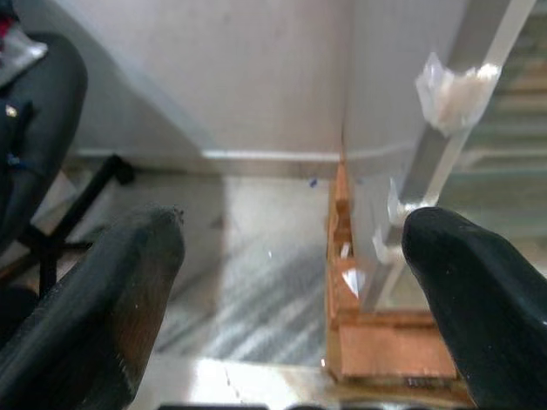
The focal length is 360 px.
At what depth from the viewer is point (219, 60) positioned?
2.399ft

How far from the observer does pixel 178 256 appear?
3.99 inches

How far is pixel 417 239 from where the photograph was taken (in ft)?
0.310

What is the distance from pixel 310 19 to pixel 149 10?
301 mm

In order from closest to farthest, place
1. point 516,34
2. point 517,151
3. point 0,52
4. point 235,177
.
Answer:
1. point 516,34
2. point 517,151
3. point 0,52
4. point 235,177

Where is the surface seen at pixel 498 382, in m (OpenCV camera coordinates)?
(0.042, 0.033, 0.066)

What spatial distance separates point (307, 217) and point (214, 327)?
0.353 metres

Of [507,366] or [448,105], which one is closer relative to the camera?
[507,366]

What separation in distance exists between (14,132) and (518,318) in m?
0.609

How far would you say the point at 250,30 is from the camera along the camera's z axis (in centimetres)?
67.2

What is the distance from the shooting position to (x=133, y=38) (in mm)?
713

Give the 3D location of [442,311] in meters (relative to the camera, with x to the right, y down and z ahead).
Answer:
(0.041, 0.026, 0.085)

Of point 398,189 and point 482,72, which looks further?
point 398,189

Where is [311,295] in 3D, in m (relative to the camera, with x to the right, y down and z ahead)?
(0.087, 0.209, 0.816)

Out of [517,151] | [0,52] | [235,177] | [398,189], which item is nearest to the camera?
[398,189]

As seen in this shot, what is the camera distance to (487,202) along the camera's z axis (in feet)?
1.432

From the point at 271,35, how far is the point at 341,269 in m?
0.457

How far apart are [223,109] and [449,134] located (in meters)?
0.680

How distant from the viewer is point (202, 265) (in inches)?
34.89

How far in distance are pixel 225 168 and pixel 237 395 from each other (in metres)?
0.567

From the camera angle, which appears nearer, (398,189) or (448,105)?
(448,105)

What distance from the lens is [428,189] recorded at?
276mm

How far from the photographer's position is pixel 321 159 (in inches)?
36.24
